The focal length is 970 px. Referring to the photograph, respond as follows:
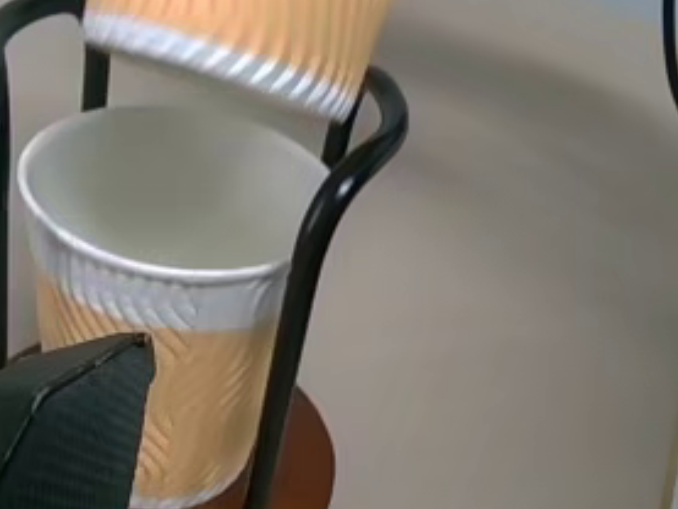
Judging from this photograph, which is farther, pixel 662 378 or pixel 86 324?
pixel 662 378

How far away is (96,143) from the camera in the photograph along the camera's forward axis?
0.759 feet

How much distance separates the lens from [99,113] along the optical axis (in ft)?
0.755

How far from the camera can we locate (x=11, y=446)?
6.9 cm

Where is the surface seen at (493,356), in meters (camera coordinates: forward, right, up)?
(0.344, 0.055, -0.037)

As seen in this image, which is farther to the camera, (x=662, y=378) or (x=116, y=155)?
(x=662, y=378)

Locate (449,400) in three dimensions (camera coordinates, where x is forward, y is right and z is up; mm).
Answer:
(321, 37, -49)

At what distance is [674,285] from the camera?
1.333 ft

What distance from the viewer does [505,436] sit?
1.024 feet

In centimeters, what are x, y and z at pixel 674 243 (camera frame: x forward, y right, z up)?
(43.4, 15.2, 0.5)

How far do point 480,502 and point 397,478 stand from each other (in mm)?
26

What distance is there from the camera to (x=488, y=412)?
319mm

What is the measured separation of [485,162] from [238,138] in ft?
0.774

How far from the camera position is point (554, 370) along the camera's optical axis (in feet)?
1.131

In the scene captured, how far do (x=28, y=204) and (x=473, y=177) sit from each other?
276 mm

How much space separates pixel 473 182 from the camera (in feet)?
1.444

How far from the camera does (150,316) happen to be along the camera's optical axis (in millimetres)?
200

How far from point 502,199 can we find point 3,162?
0.282 m

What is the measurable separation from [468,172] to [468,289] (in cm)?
9.2
